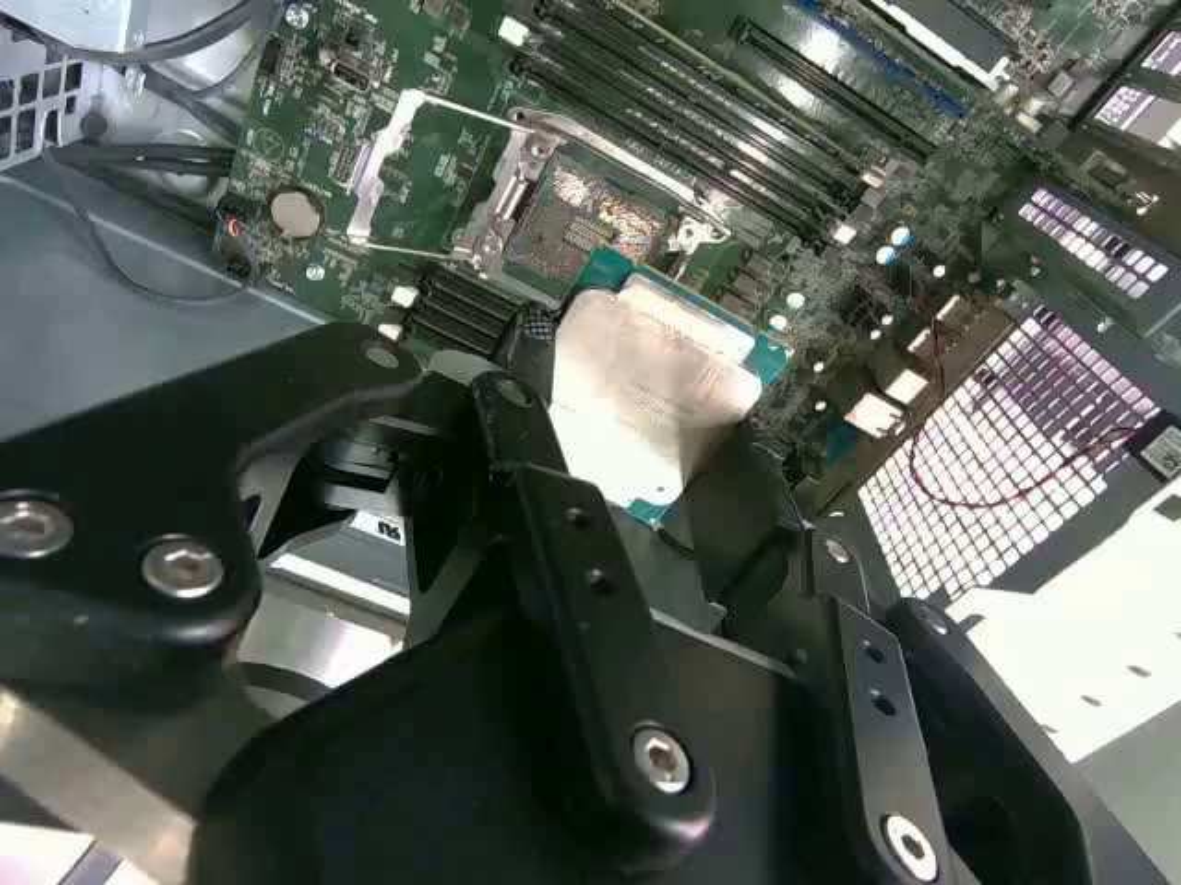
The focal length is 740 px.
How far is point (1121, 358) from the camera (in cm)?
24.4
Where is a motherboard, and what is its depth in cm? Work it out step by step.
Pixel: (809, 161)
Edges: (220, 229), (997, 229)
Size in pixels = 997 − 220 = 777 px
Physical size ≈ 32.3 cm
Distance from the camera = focal length × physical size ÷ size in pixels = 740 × 32.3 ÷ 777 = 30.8 cm
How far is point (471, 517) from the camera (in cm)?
9.7
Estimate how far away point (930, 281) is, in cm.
31.6
